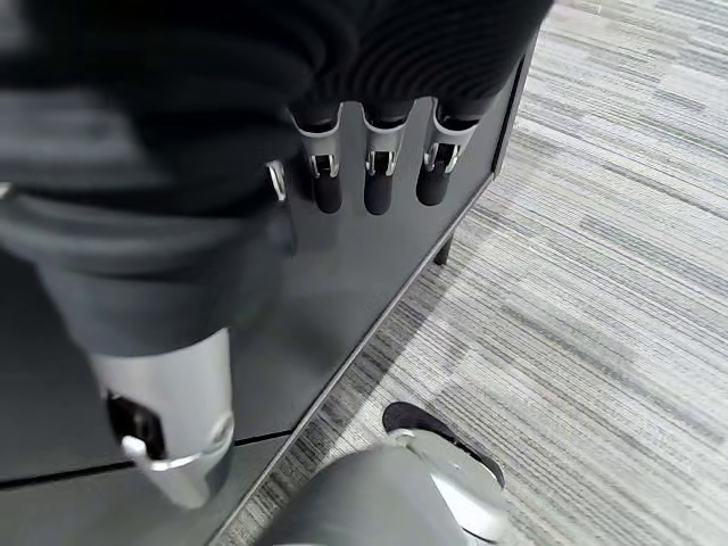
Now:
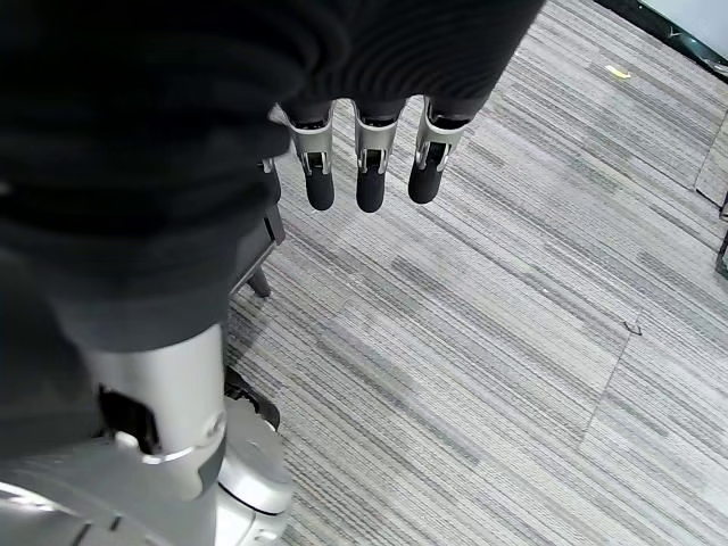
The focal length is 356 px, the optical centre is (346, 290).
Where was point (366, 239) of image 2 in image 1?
[545, 201]
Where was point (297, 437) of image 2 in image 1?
[492, 400]
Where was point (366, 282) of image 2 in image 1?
[551, 245]
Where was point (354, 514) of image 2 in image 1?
[568, 487]
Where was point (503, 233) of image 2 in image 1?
[718, 181]
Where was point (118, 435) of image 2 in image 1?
on the gripper
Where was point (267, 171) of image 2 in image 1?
on the gripper
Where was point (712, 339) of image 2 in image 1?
out of view
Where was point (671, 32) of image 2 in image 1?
out of view
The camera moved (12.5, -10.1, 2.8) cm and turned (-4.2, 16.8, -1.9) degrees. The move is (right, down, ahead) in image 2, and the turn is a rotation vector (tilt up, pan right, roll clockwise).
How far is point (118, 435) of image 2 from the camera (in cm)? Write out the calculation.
In image 1: it moves with the camera, so can't triangulate
Depth by eye ≈ 11.5 cm
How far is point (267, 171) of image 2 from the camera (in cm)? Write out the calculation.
In image 1: it moves with the camera, so can't triangulate
Depth by eye ≈ 7.4 cm
